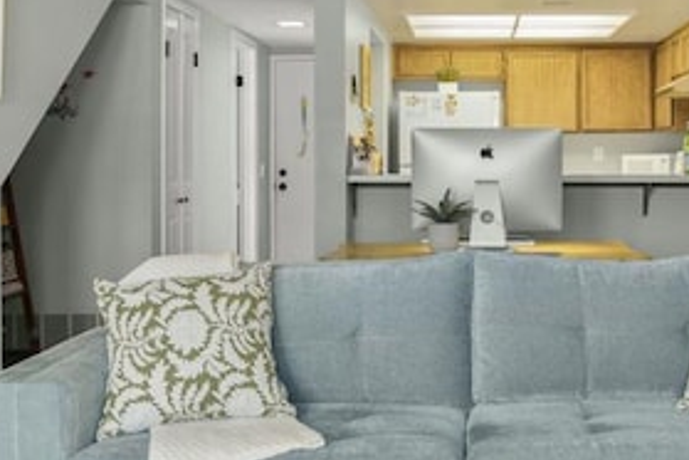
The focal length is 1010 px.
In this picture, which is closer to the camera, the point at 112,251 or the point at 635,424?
the point at 635,424

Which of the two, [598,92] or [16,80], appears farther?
[598,92]

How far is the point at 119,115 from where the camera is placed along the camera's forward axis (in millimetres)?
5884

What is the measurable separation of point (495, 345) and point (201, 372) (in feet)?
2.73

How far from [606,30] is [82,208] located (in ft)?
12.6

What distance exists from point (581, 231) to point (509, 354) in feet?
10.3

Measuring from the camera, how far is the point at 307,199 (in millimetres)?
9443

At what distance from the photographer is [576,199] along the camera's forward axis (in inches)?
233

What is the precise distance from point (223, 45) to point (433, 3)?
73.3 inches

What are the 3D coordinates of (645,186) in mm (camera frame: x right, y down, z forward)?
(1751, -248, 5738)

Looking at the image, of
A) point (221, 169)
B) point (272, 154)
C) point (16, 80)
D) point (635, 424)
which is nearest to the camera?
point (635, 424)

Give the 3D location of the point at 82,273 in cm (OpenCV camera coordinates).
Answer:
(-144, 23, 593)

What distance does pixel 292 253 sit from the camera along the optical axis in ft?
31.4

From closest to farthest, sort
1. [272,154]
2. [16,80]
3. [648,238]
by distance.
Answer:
[16,80], [648,238], [272,154]

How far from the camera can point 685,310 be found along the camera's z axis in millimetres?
2910

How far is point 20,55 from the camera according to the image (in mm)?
4182

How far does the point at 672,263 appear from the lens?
2992 millimetres

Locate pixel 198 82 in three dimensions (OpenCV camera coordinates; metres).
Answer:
(-0.97, -1.00, 6.98)

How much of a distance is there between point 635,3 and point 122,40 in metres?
3.08

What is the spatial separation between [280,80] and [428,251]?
209 inches

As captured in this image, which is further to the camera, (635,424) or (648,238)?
(648,238)

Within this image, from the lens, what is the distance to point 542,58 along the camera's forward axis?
8117mm

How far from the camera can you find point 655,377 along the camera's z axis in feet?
9.48
